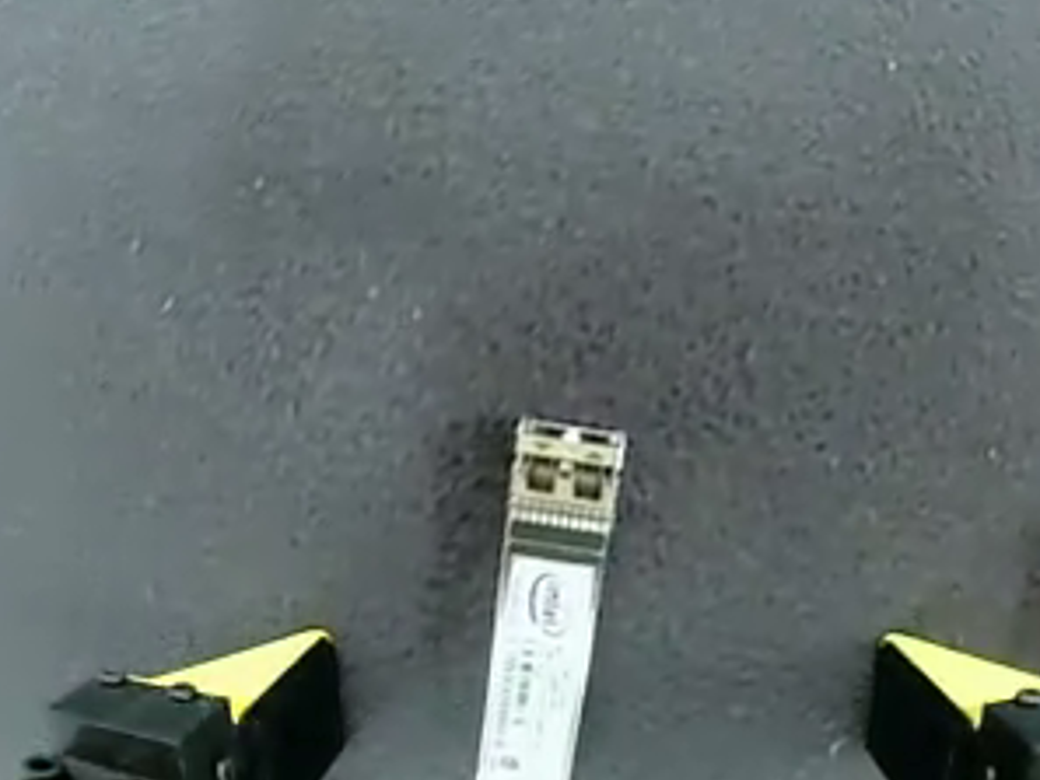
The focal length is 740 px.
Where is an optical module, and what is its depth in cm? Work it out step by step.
Position in the image: (548, 659)
Opposite edges: (495, 603), (595, 618)
Span in pixels = sqrt((595 - 495)^2 + (618 - 603)^2) = 101 px
Actual span: about 1.4 cm
Depth = focal length * actual span / span in pixels = 740 * 1.4 / 101 = 10.3 cm
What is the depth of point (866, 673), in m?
0.105
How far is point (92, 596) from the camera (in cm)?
10.4
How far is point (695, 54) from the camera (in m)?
0.103
